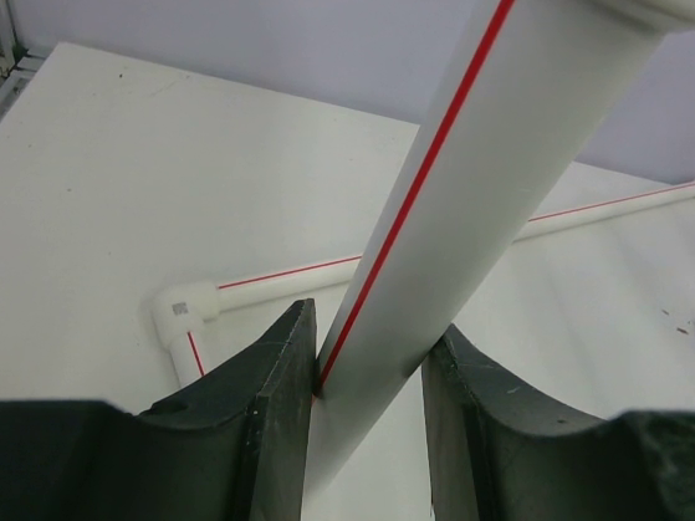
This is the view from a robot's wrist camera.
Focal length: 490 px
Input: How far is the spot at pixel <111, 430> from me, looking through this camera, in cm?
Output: Approximately 4.0 cm.
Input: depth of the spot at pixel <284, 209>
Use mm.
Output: 514 mm.
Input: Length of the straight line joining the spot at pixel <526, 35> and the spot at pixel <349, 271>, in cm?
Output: Estimated: 41.2 cm.
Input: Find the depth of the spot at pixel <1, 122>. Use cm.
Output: 48.6 cm.
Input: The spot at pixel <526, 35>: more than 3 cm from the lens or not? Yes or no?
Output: Yes
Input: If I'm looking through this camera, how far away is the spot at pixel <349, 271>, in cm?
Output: Estimated at 47.0 cm.
